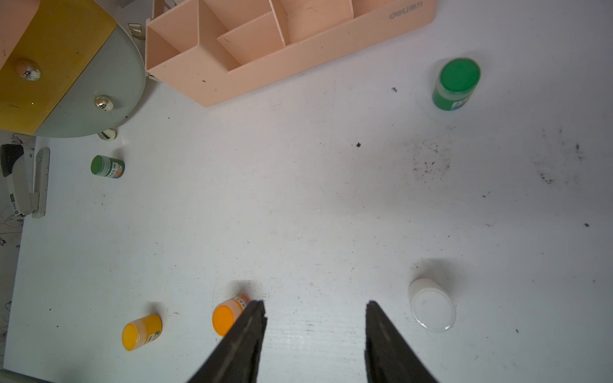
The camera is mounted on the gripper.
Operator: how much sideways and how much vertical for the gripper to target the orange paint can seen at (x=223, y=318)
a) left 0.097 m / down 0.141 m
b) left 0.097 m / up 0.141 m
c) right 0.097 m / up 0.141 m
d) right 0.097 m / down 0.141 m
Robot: a) left 0.097 m / down 0.141 m
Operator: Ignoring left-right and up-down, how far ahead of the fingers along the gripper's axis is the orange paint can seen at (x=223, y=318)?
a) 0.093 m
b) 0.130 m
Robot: a) 0.093 m
